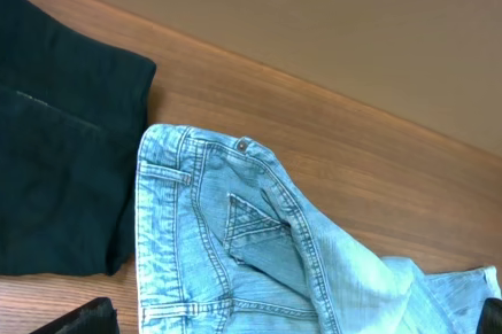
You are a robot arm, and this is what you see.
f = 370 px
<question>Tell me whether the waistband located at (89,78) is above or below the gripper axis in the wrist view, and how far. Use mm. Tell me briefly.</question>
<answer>2 millimetres up in the tool frame.</answer>
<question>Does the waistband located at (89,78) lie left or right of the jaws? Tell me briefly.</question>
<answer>The waistband located at (89,78)? left.</answer>
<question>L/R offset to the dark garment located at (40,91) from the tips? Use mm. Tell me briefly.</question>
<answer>About 251 millimetres to the left, I think.</answer>
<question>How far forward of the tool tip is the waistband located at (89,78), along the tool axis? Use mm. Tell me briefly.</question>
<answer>322 millimetres in the pointing direction.</answer>
